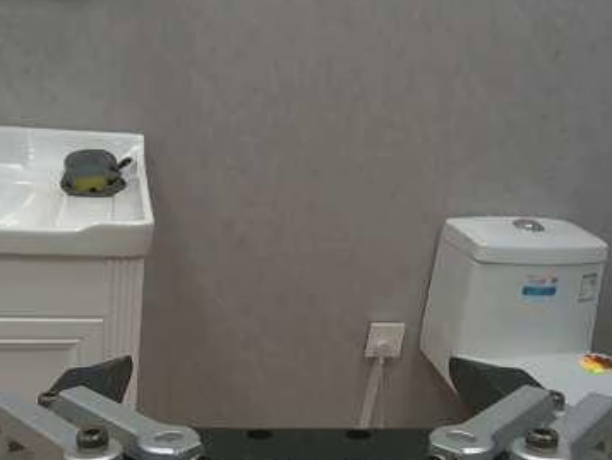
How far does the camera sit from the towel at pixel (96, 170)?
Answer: Around 113.6cm.
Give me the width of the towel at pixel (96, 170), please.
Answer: Around 10.4cm, I'd say.
